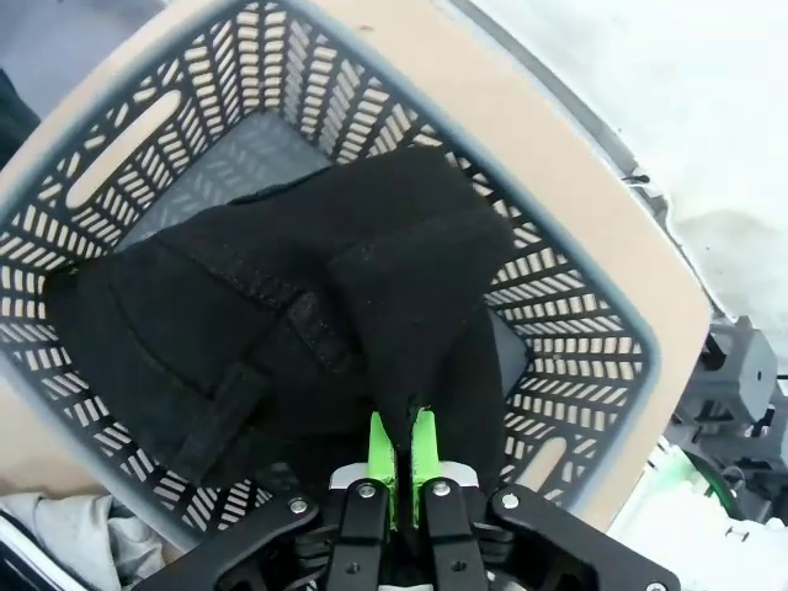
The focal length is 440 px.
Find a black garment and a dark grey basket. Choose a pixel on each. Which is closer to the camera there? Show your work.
Black garment: pixel (244, 337), depth ≈ 15.3 cm
Dark grey basket: pixel (264, 95), depth ≈ 27.4 cm
Comparison: 15.3 < 27.4
Closer to the camera: black garment
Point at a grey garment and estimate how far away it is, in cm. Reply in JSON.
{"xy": [91, 534], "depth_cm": 20.1}
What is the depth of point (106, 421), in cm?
17.2
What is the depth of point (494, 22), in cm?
135.3
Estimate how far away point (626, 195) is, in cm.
38.0
